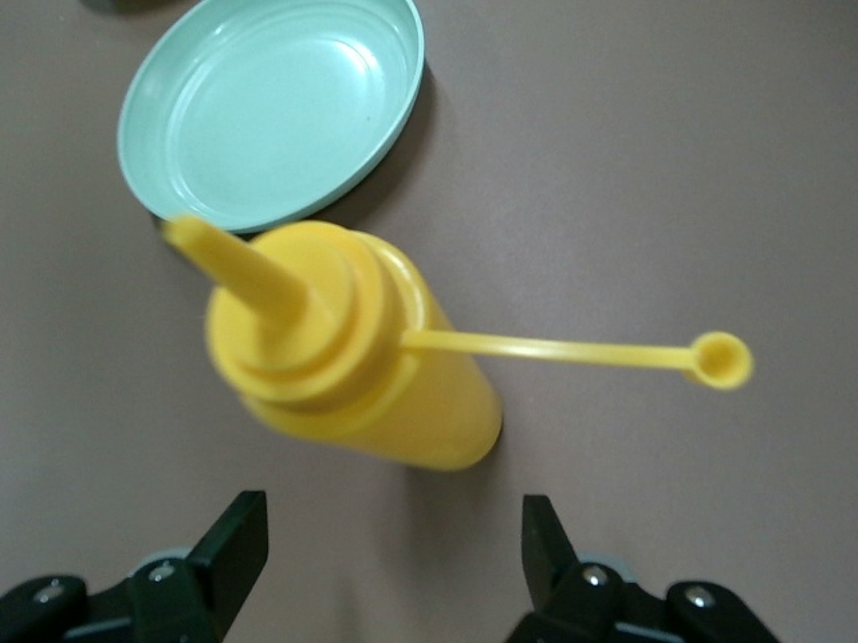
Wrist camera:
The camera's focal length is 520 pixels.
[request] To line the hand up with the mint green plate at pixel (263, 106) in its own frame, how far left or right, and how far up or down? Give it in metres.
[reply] 0.095 metres to the left, 0.178 metres up
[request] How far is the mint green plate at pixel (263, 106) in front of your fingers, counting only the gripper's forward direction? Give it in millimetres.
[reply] 188 millimetres
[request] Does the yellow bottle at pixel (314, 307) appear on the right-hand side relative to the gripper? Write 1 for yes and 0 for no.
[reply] 0
